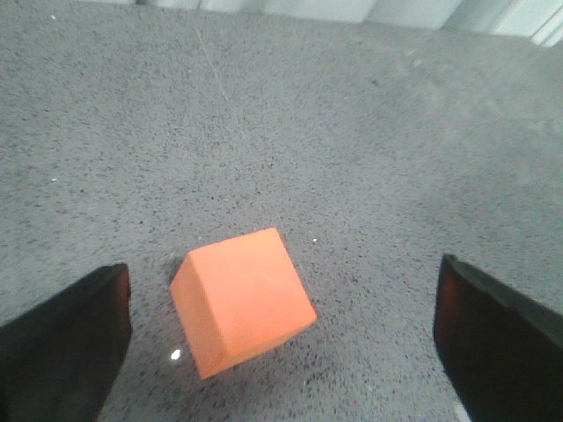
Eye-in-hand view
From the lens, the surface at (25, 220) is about twenty-eight centimetres away.
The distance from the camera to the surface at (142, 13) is forty-three centimetres.
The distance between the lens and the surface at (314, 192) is thirty-eight centimetres.
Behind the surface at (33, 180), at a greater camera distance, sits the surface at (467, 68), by thirty-four centimetres.
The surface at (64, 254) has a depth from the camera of twenty-seven centimetres.
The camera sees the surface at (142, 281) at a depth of twenty-eight centimetres.
